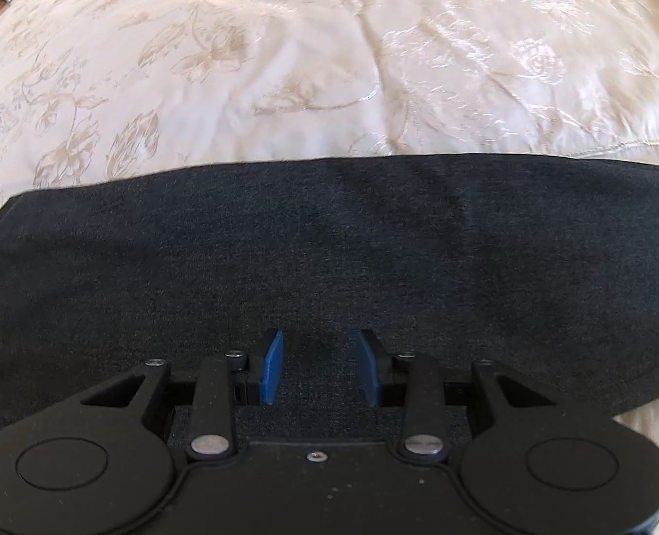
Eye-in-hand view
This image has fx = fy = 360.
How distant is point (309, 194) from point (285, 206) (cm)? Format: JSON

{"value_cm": 1.4}

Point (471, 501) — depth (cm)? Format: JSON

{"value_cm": 4.6}

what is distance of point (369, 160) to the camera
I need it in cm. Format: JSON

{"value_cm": 19.7}

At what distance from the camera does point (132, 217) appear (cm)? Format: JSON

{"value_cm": 20.6}

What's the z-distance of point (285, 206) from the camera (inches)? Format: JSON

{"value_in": 7.7}

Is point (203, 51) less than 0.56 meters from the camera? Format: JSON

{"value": true}

